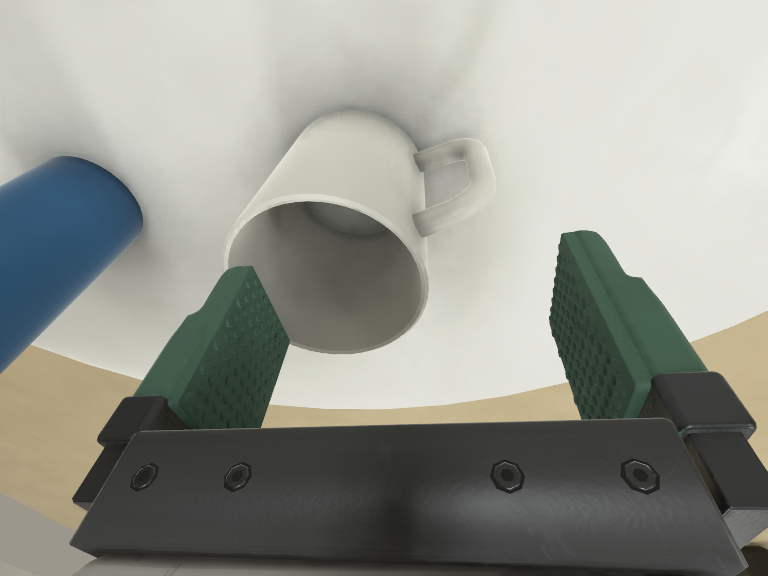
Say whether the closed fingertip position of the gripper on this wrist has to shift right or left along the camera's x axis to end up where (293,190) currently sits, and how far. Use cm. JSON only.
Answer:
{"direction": "left", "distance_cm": 4.1}

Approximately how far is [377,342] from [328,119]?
0.124 meters

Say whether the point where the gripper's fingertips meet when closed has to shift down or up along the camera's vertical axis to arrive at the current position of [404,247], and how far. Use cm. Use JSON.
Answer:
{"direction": "up", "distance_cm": 2.7}

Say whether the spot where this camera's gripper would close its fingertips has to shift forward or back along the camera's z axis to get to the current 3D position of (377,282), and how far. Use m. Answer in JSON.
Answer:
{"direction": "forward", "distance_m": 0.098}

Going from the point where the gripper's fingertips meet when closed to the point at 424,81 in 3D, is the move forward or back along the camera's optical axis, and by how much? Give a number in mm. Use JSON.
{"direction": "forward", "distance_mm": 78}

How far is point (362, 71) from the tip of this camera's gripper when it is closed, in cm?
14.2

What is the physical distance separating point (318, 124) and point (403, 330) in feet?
0.397

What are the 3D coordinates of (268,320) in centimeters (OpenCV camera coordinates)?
(-4.0, 1.1, 13.3)

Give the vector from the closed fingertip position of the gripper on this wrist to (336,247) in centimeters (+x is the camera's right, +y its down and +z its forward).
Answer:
(-3.9, -2.9, 12.8)

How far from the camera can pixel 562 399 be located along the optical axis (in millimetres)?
1573

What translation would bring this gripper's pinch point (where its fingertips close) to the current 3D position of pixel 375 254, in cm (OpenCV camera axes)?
(-1.3, -2.4, 12.1)

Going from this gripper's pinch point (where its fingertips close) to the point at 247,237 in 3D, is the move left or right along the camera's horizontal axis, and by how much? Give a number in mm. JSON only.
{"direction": "left", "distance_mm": 71}

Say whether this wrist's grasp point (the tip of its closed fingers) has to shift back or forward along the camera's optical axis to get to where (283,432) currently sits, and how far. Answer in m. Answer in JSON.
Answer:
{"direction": "back", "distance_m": 0.062}

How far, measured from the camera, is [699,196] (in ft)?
0.783

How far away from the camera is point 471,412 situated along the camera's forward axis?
1.685 metres

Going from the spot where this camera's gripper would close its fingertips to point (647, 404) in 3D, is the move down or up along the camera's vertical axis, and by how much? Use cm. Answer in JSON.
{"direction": "down", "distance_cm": 2.0}

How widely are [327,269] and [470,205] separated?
113mm

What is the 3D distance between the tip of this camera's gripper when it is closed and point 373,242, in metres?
0.138

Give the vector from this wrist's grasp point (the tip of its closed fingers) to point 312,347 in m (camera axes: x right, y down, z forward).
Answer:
(-0.043, 0.028, 0.066)

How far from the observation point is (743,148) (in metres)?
0.219
